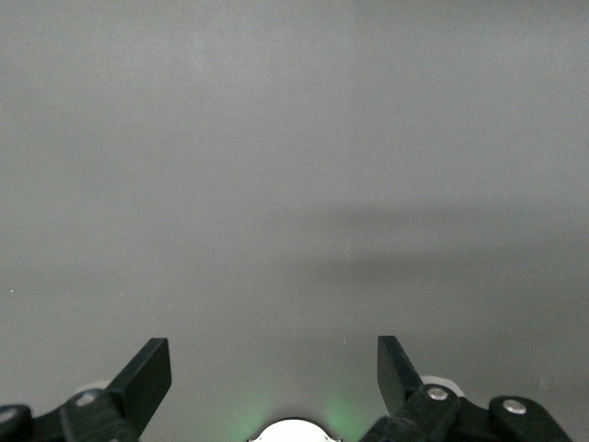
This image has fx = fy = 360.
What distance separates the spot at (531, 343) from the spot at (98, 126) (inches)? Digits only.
31.3

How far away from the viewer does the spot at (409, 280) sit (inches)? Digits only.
23.1

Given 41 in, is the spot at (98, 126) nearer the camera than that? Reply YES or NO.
YES

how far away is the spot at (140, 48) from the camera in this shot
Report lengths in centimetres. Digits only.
49.5

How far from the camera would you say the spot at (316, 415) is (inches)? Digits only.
26.3

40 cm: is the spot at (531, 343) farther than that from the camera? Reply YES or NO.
YES

